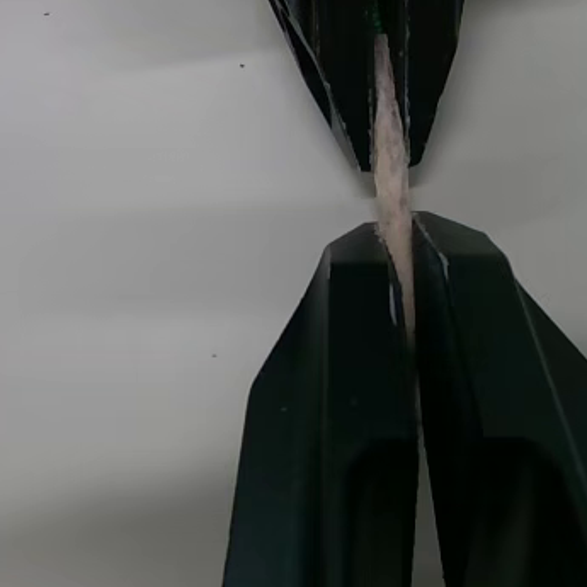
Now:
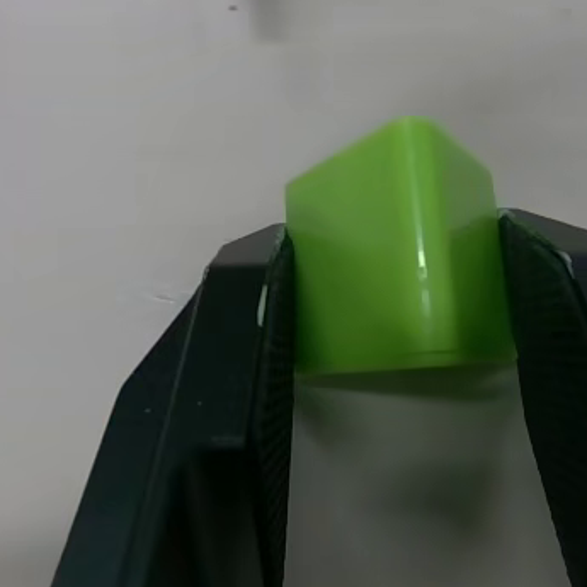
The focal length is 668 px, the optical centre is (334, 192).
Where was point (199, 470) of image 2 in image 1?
on the gripper
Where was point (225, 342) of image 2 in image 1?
on the gripper
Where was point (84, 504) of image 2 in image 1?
on the gripper
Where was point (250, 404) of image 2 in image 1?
on the gripper
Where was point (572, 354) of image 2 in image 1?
on the gripper
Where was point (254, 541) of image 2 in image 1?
on the gripper
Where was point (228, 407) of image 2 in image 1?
on the gripper
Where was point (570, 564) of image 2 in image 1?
on the gripper
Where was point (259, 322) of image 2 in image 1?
on the gripper
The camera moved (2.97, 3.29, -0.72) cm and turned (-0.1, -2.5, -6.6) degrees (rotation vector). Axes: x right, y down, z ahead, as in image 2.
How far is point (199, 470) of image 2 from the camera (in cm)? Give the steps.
In image 1: it moves with the camera, so can't triangulate
Depth ≈ 5.8 cm
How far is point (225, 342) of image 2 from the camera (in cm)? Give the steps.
In image 1: it moves with the camera, so can't triangulate
Depth ≈ 6.6 cm
